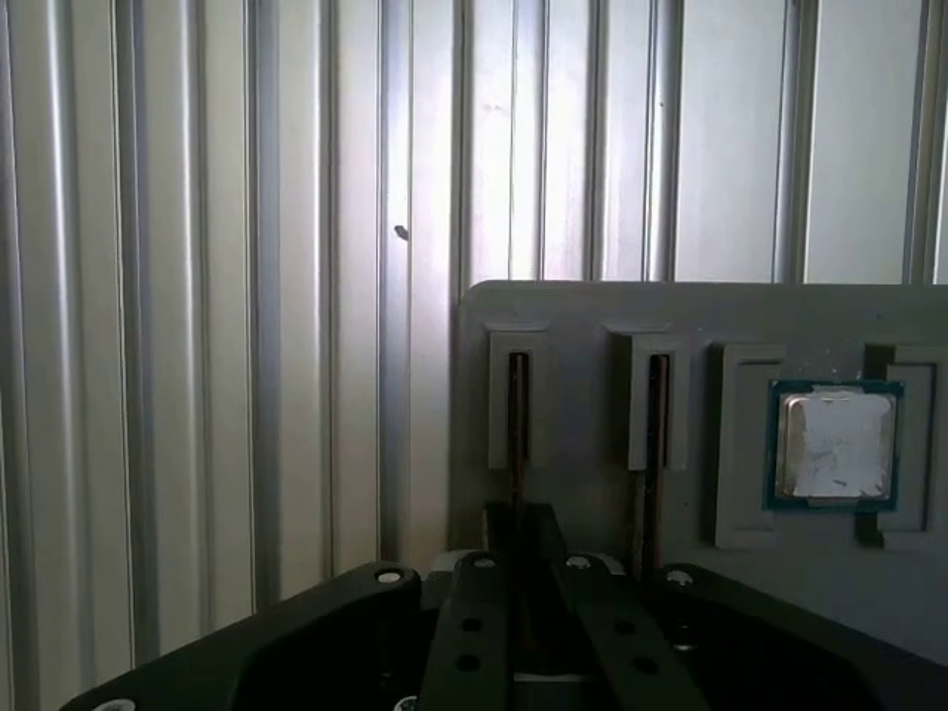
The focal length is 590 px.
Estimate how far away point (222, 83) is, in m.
0.173
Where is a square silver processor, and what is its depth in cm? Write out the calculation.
Pixel: (837, 430)
Edge pixels: (778, 442), (894, 449)
Apparent size = sqrt((894 - 778)^2 + (449 - 442)^2) = 116 px
True size ≈ 3.2 cm
Distance from the camera = focal length * true size / apparent size = 590 * 3.2 / 116 = 16.3 cm
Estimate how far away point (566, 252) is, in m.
0.175
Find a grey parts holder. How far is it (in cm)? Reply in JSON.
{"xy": [729, 339], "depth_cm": 16.6}
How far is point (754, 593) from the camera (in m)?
0.106
